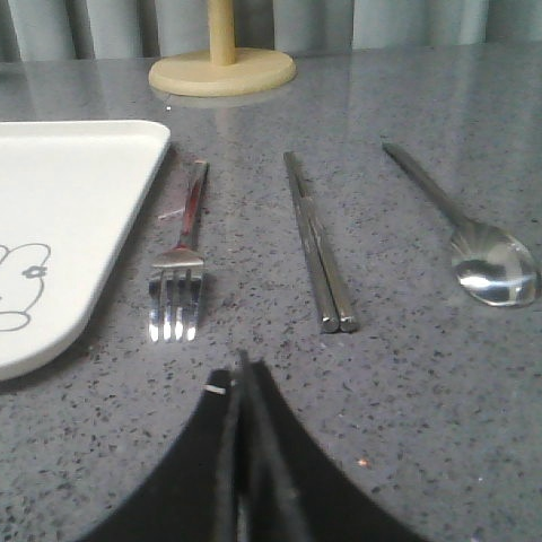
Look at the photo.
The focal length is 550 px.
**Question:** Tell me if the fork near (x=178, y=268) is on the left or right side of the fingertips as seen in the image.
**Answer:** Left

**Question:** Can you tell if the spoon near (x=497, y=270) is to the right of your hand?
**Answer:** Yes

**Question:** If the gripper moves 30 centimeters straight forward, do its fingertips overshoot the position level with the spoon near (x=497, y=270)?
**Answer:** Yes

